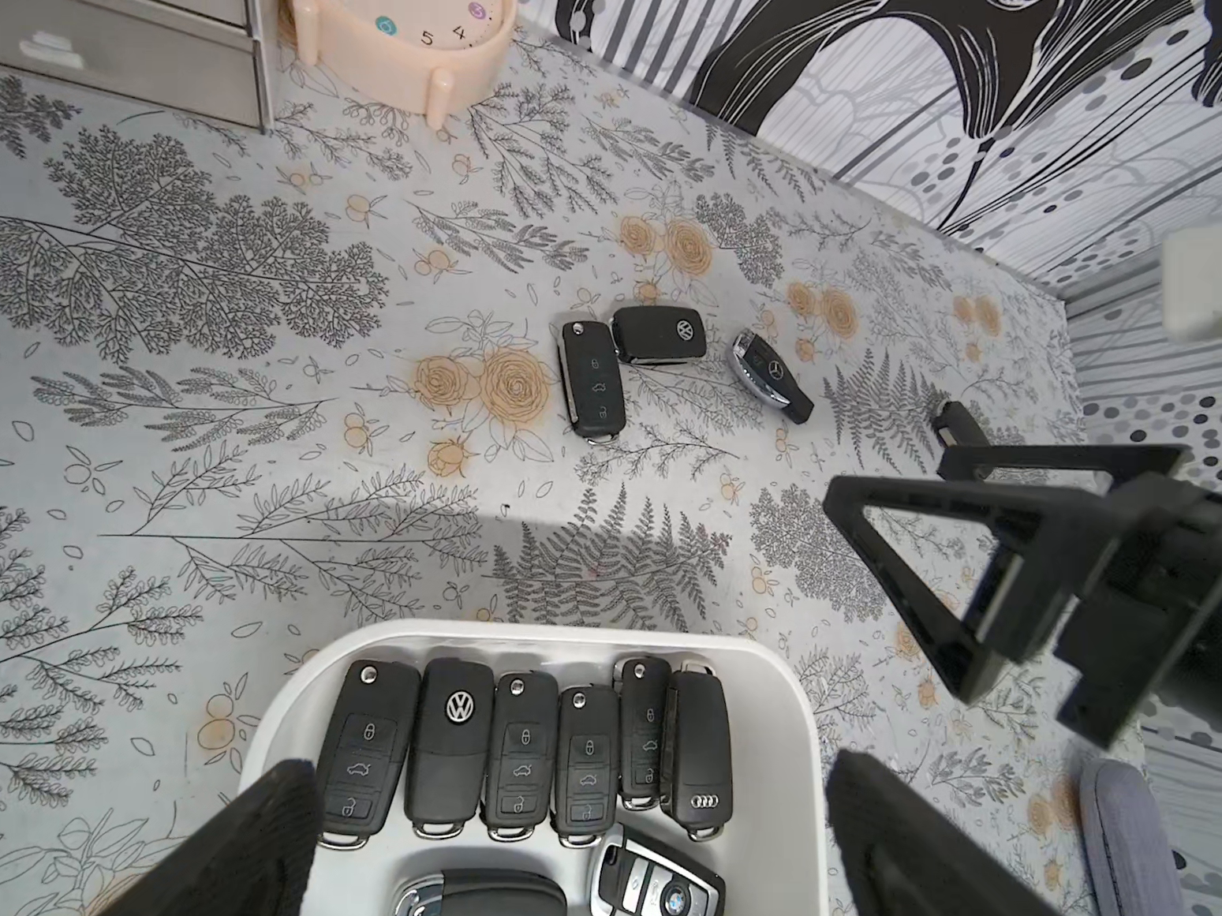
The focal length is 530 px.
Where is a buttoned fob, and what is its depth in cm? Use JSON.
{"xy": [590, 704], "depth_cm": 26.7}
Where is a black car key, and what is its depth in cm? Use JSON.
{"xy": [448, 760], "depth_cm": 23.6}
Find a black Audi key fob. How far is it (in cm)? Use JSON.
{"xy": [521, 741], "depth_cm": 25.0}
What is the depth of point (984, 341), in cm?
51.7
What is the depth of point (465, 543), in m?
0.276
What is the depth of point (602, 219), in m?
0.353
